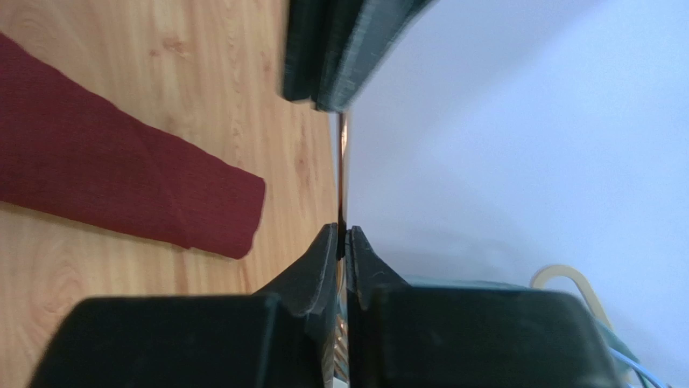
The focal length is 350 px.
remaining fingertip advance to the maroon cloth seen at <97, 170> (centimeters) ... 7.5
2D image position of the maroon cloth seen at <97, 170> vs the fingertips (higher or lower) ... higher
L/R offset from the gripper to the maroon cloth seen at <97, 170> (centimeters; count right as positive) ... -16.1
